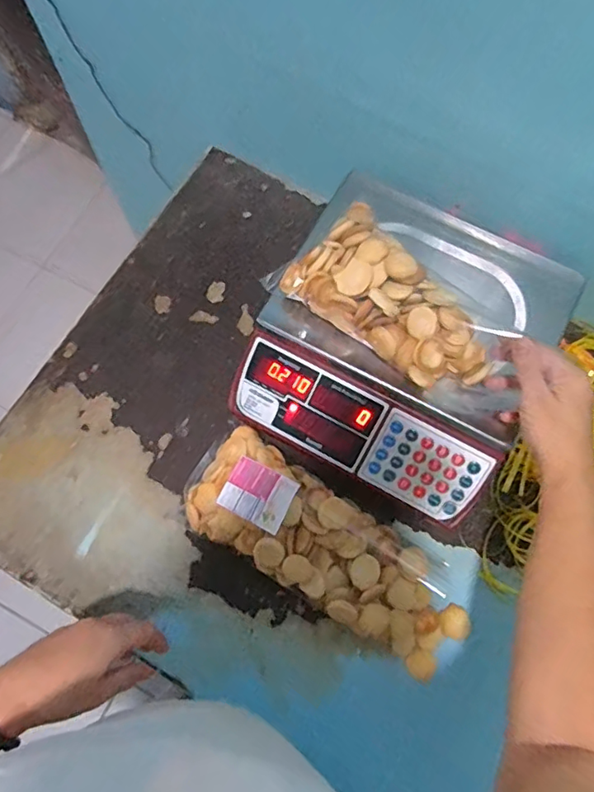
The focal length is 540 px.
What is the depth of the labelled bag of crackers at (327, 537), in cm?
56.8
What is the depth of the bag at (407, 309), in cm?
53.8
